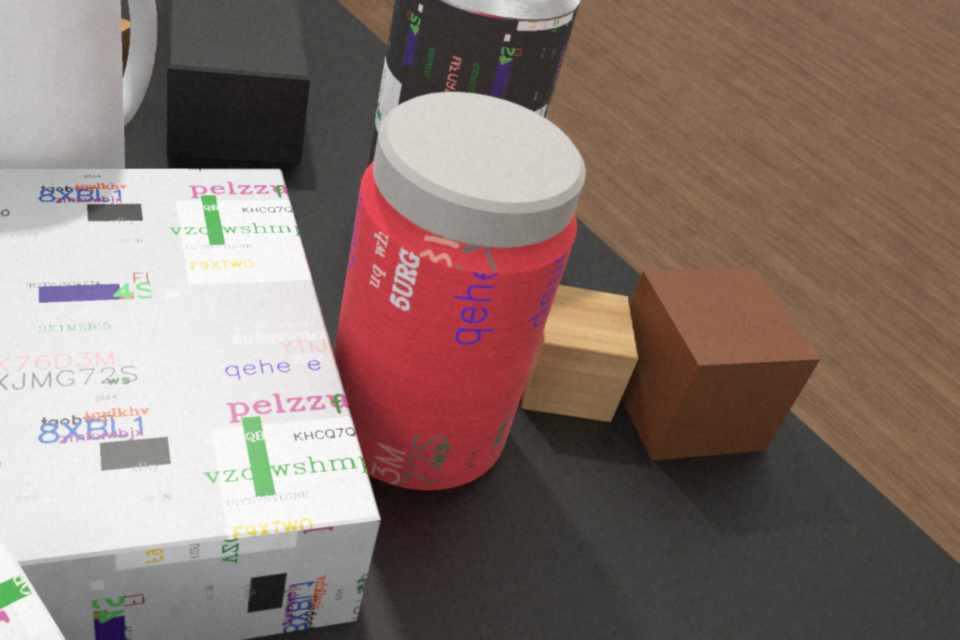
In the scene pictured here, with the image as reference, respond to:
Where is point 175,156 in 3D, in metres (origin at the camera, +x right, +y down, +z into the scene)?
(-0.133, -0.072, 0.436)

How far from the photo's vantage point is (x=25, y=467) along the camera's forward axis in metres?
0.245

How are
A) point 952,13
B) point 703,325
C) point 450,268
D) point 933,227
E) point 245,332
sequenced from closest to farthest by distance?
point 450,268
point 245,332
point 703,325
point 933,227
point 952,13

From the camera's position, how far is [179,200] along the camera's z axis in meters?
0.336

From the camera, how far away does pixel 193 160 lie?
17.29 inches

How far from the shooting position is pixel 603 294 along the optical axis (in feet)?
1.222

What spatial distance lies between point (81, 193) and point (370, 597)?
16.2cm

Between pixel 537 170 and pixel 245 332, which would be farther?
pixel 245 332

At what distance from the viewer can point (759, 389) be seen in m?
0.349

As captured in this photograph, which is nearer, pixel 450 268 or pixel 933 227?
pixel 450 268

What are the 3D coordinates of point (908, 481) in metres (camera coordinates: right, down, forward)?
(0.617, 0.232, 1.433)

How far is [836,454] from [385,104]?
0.219 m

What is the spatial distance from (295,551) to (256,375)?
5.5 centimetres

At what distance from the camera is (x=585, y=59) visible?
7.371 ft

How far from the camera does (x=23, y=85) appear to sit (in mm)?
315

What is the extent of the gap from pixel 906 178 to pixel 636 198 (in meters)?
0.696

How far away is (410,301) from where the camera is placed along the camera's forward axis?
27.3cm
